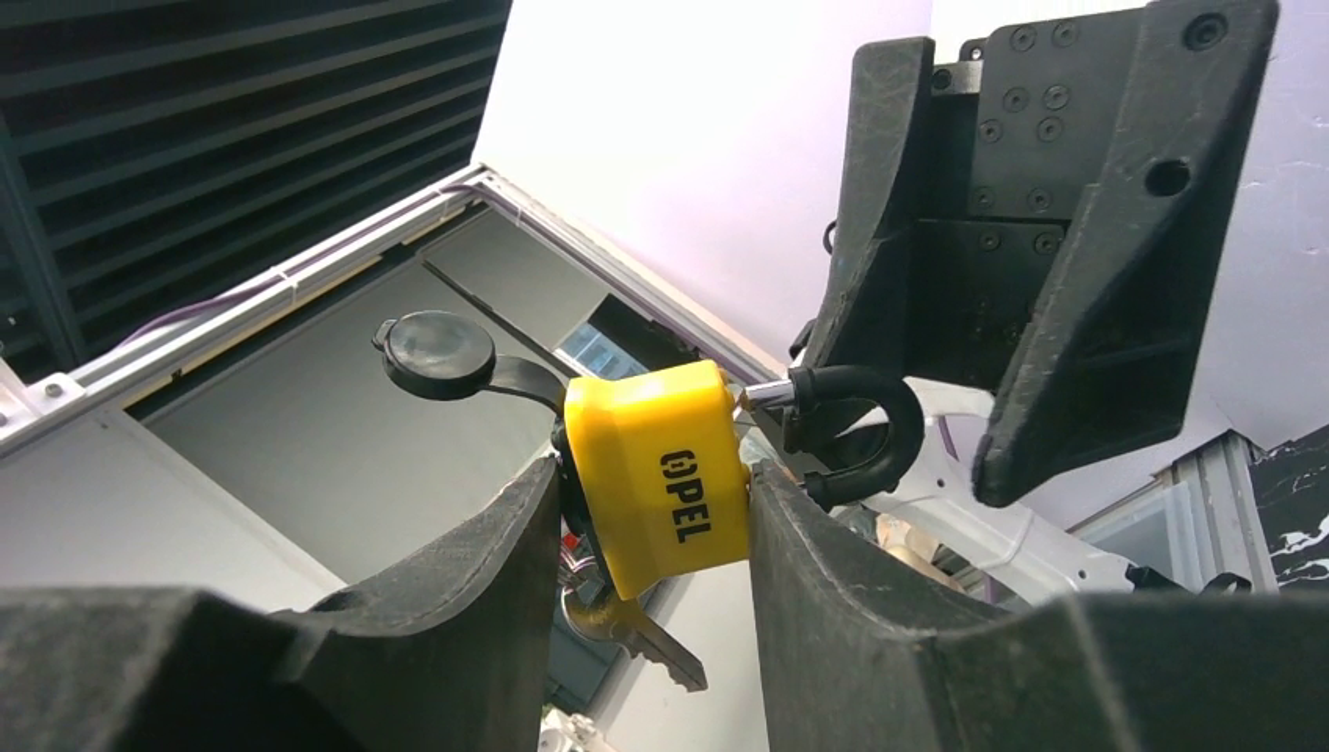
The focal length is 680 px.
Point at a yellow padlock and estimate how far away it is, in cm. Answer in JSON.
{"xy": [652, 439], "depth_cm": 13.8}
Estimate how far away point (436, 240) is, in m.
3.623
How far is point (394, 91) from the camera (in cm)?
327.7
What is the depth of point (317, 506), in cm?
263.6
